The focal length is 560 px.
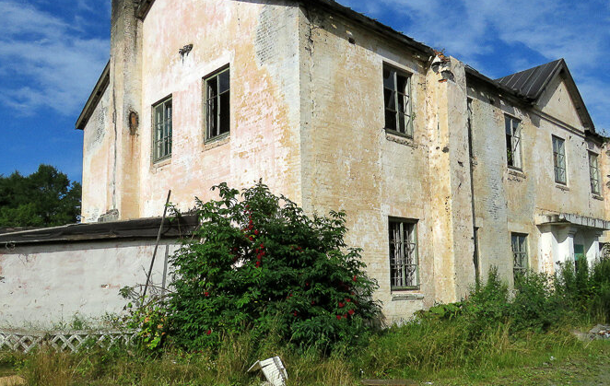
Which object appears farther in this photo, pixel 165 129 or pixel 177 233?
pixel 165 129

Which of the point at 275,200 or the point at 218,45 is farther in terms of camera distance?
the point at 218,45

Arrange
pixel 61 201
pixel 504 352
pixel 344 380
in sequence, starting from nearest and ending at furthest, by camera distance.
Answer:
pixel 344 380 < pixel 504 352 < pixel 61 201

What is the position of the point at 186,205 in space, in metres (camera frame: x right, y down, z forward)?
(-2.58, 0.28, 12.29)

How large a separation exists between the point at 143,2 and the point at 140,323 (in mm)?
9148

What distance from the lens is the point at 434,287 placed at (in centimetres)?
1211

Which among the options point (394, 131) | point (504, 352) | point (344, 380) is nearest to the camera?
point (344, 380)

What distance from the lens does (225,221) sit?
356 inches

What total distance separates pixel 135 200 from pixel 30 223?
31.1 meters

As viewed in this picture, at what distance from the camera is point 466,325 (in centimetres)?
995

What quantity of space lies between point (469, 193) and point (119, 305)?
783cm

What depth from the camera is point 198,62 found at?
12.6m

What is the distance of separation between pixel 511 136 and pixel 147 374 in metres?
11.9

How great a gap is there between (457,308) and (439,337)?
2540mm

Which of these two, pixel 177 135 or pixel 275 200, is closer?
pixel 275 200

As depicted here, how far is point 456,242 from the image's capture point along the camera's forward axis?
12024 millimetres

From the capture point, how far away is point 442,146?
484 inches

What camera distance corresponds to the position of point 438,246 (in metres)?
12.2

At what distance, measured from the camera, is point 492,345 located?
30.8ft

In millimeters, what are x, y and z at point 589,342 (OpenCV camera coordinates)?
(5693, 2986, 11263)

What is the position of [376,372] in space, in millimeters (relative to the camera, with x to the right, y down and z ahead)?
(1044, 2624, 8255)

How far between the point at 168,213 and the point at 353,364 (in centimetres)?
612

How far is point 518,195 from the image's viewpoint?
15183 mm
